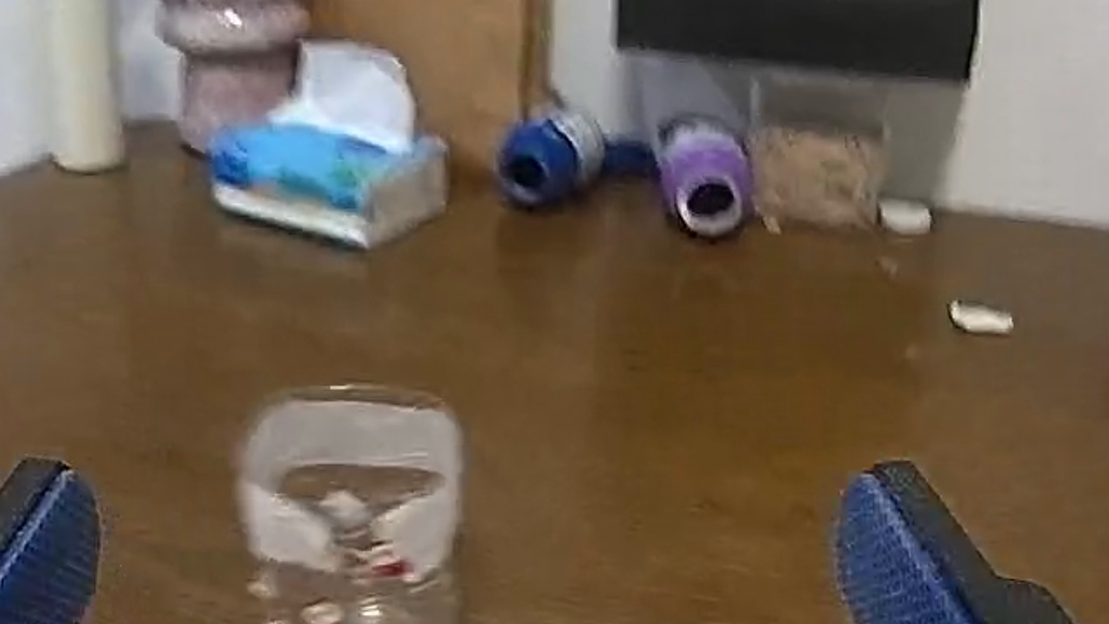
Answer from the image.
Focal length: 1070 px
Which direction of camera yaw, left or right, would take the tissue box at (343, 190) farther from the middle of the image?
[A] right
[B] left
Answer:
A
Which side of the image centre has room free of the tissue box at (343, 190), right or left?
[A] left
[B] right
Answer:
B
